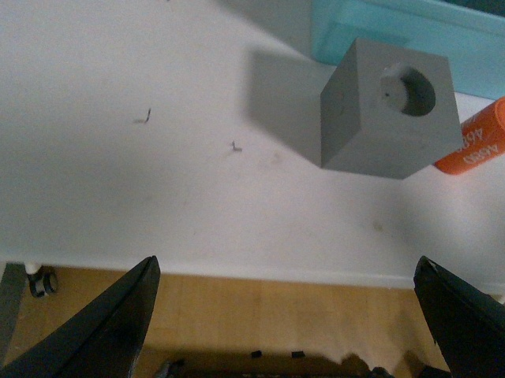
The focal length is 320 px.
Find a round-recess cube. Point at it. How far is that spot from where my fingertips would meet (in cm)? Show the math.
Where the fingertips would meet: at (279, 259), depth: about 10.2 cm
Round-recess cube: at (390, 109), depth: about 24.9 cm
Forward = object depth - fingertip depth = 24.9 - 10.2 = 14.7 cm
Right of the fingertips: about 10.1 cm
Down from the fingertips: about -8.9 cm
Total distance = sqrt(forward^2 + right^2 + down^2) = sqrt(14.7^2 + 10.1^2 + (-8.9)^2) = 19.9 cm
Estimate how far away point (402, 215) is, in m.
0.311
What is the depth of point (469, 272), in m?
0.305
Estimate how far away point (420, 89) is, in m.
0.273
